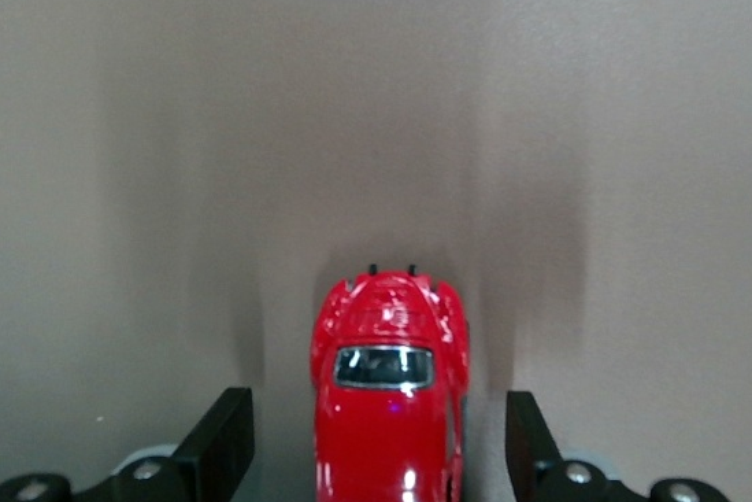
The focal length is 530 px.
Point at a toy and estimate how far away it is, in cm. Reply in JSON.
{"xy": [392, 338], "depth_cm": 11.2}
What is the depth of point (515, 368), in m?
0.130
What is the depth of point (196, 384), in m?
0.137
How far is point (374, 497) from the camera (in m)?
0.108
